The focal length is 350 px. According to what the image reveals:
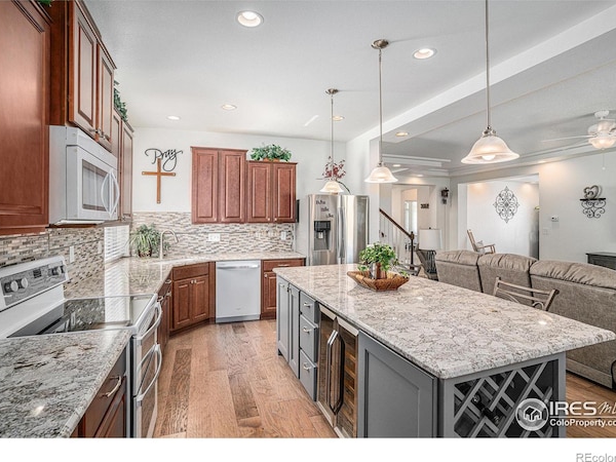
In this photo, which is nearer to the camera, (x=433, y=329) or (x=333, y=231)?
(x=433, y=329)

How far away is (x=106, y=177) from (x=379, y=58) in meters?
2.10

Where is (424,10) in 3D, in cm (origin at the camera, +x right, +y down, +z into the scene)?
(70, -132, 206)

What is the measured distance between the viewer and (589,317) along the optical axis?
2672mm

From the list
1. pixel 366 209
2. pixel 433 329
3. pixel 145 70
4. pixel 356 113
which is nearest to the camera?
pixel 433 329

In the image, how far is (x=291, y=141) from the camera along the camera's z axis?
209 inches

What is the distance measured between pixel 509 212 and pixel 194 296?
852 cm

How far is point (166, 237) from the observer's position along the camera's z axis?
4768 mm

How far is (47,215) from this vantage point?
4.99 ft

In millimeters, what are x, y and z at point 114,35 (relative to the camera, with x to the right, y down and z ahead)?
(-1323, -1338, 2382)

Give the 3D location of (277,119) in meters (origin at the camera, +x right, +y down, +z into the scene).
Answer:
(-0.37, -1.38, 4.30)

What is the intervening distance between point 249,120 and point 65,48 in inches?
113

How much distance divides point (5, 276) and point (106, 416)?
769 millimetres

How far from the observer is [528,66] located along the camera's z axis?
249cm

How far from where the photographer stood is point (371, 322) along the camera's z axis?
66.2 inches

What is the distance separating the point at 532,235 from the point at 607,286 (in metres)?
8.01

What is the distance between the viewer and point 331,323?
2125 millimetres

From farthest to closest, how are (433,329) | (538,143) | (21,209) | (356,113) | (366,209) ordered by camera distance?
(538,143) > (366,209) > (356,113) > (433,329) > (21,209)

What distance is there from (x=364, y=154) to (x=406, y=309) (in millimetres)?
3403

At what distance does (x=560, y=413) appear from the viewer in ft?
4.80

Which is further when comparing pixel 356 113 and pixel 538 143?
pixel 538 143

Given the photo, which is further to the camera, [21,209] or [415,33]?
[415,33]

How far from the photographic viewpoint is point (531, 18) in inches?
83.0
